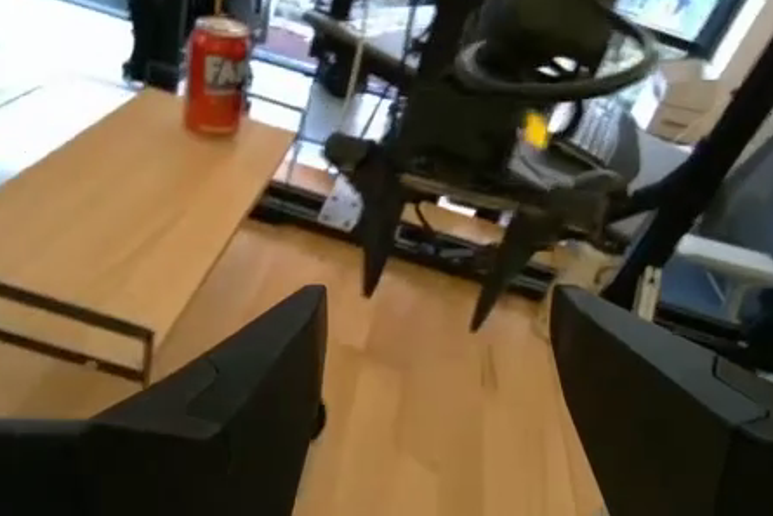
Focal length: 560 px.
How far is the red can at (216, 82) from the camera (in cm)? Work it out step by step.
Actual size ≈ 12.2 cm
Opposite edges: (213, 132), (222, 17)
Size in pixels = sqrt((222 - 213)^2 + (132 - 17)^2) = 115 px
Distance = focal length * actual size / size in pixels = 560 * 12.2 / 115 = 59.4 cm
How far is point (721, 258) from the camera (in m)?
1.28
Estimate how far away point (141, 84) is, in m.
2.74
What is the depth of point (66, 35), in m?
3.06
